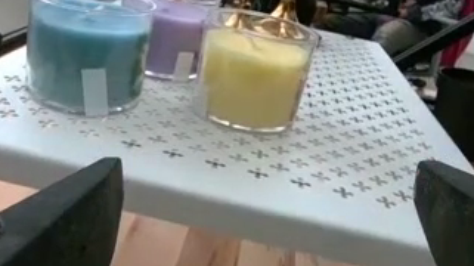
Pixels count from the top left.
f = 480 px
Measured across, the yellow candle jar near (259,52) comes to 4.6 cm.
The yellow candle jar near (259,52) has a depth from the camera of 19.6 cm.
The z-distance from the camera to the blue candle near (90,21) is 18.5 cm.
